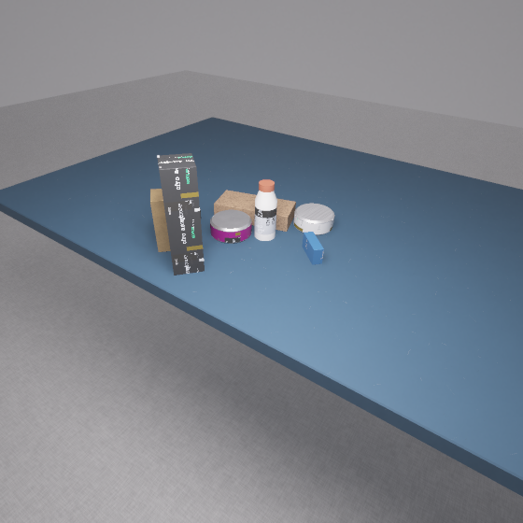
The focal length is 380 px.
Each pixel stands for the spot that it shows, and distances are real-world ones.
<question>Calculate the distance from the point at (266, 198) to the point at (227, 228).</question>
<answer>Approx. 97 millimeters</answer>
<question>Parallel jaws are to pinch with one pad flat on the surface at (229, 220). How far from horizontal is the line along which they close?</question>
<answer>Approx. 90°</answer>
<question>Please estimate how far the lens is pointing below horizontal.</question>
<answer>Approx. 36°</answer>
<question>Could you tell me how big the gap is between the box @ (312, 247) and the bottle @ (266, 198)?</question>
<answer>Approx. 62 millimeters</answer>
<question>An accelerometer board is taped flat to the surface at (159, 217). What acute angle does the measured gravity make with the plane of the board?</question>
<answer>Approx. 0°</answer>
